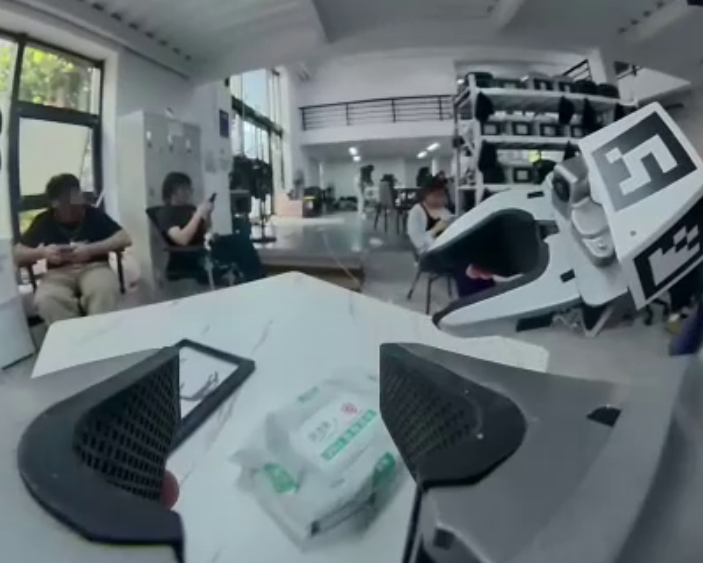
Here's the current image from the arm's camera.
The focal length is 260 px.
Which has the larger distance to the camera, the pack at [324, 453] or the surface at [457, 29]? the surface at [457, 29]
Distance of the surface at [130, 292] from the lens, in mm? 1970 millimetres
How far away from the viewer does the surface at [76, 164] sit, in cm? 147 centimetres
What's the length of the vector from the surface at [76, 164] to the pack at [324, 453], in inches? 121 inches
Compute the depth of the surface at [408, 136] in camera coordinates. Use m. 5.04 metres
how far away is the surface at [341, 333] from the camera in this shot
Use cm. 52 centimetres
